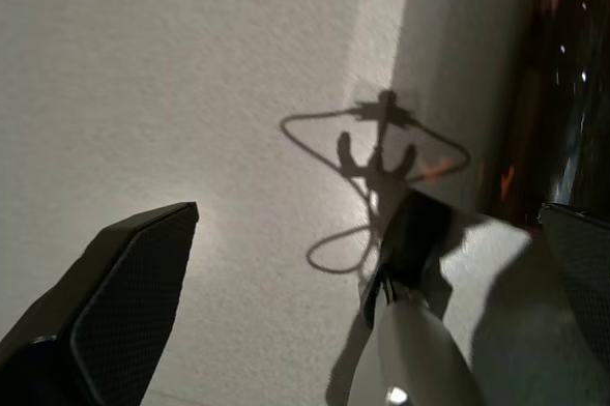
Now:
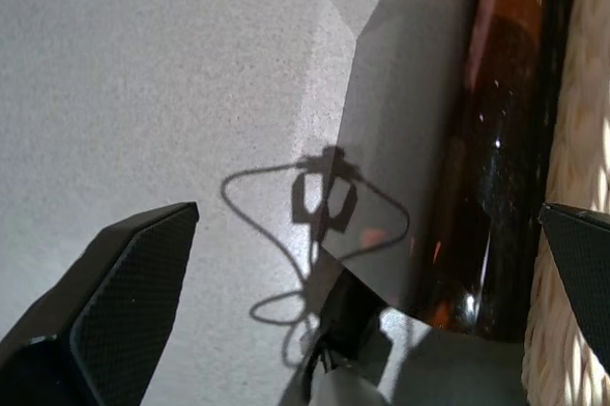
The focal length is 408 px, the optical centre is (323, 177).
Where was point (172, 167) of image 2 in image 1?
[227, 99]
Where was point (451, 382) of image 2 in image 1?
[516, 311]
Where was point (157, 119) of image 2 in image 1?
[209, 51]
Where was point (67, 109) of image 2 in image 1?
[123, 47]
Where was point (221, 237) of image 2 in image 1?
[278, 168]
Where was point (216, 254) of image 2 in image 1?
[275, 184]
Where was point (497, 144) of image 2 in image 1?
moved
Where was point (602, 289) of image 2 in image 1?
on the gripper
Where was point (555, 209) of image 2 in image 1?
on the gripper
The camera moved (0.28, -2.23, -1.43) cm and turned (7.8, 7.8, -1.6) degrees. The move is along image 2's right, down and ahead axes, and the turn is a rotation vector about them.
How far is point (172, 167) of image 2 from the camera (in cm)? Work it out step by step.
Same point in image 1: (227, 99)
Lens distortion: small
With the camera's turn undone = (227, 99) rotated by (-7.8, -7.8, 1.6) degrees = (170, 150)
Shift in y = 150 - 167 = -17 px
Pixels from centre = 150 - 177 = -27 px
Depth = (focal length · move down - pixels from centre · move ahead) / shift = (408 · (-2.23) - (-27) · (-1.43)) / (-17) = (-909.84 - 38.61) / (-17) = -948.45 / (-17) = 55.8 cm
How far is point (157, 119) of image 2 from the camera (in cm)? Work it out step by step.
Same point in image 1: (209, 51)
Lens distortion: small
With the camera's turn undone = (209, 51) rotated by (-7.8, -7.8, 1.6) degrees = (154, 101)
Shift in y = 101 - 119 = -18 px
Pixels from centre = 101 - 177 = -76 px
Depth = (focal length · move down - pixels from centre · move ahead) / shift = (408 · (-2.23) - (-76) · (-1.43)) / (-18) = (-909.84 - 108.68) / (-18) = -1018.52 / (-18) = 56.6 cm
